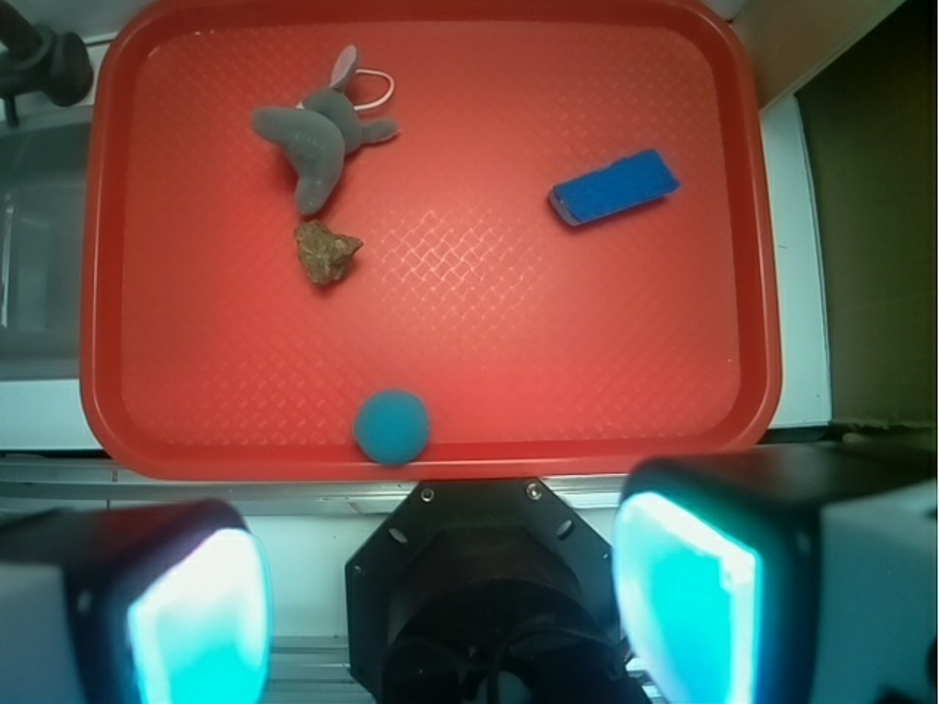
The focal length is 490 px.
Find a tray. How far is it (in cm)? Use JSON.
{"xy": [192, 368], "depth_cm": 28.5}
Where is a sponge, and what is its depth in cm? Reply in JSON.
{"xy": [615, 185], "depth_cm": 28.1}
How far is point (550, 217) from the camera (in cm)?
29.4
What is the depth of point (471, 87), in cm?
29.8
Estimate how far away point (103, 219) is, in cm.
28.0
